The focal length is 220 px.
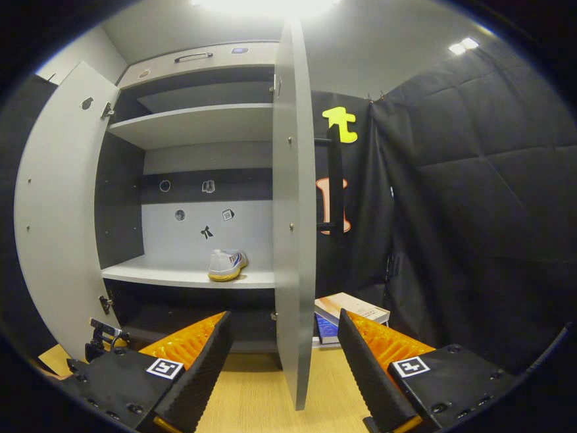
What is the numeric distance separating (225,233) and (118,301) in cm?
46.1

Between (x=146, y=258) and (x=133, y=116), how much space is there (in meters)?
0.57

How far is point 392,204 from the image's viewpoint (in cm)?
110.4

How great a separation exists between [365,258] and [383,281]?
0.21 meters

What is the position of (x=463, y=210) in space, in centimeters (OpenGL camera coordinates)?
(65.7, 3.7, -58.9)

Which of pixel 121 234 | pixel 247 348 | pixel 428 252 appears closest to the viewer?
pixel 247 348

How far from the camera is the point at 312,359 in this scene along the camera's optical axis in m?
0.54

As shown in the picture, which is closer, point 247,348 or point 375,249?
point 247,348

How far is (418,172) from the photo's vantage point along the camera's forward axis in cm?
85.2

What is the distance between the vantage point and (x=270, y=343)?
43.1 cm

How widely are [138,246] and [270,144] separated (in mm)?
647

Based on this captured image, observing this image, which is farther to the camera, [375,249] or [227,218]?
[375,249]

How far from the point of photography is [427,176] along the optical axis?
0.79 metres

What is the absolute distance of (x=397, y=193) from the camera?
1.05 metres

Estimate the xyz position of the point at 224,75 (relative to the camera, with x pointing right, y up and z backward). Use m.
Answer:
(-0.187, 0.482, -0.474)

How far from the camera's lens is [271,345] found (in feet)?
1.39

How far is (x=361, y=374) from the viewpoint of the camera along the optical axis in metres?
0.07

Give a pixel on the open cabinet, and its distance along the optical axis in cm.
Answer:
[192, 182], 69.5 cm
